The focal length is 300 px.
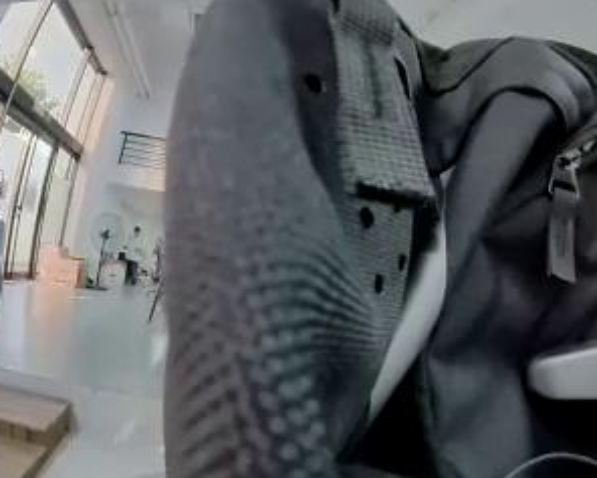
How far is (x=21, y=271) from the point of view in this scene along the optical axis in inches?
149.36

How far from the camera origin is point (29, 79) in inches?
129.42

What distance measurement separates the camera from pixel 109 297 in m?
4.241

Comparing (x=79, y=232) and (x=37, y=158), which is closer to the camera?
(x=37, y=158)

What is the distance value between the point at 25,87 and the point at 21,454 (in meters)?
4.766

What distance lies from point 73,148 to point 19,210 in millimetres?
1815

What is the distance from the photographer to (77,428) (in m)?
1.206

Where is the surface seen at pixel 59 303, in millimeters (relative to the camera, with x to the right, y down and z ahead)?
(-2950, 663, 3035)

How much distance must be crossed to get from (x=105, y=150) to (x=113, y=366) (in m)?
5.563

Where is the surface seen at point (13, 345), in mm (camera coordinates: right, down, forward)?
(-1983, 634, 1486)

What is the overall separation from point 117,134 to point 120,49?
1.736m

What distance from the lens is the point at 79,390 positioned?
4.156ft

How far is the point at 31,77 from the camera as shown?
3331mm

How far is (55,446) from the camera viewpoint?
98.1 centimetres

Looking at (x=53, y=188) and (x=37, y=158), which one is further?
(x=53, y=188)

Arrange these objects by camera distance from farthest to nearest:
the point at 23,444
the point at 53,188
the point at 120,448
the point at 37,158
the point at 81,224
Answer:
the point at 81,224
the point at 53,188
the point at 37,158
the point at 120,448
the point at 23,444

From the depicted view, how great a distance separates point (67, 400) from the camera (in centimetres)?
122.3

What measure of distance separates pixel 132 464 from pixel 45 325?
180.8 centimetres

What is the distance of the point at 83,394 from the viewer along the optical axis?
126.9 cm

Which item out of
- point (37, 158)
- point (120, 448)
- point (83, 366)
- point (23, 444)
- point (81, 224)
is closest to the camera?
point (23, 444)

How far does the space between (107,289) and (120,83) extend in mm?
4512

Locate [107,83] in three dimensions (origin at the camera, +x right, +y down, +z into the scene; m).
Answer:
(-3.943, -3.566, 5.762)

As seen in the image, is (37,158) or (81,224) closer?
(37,158)
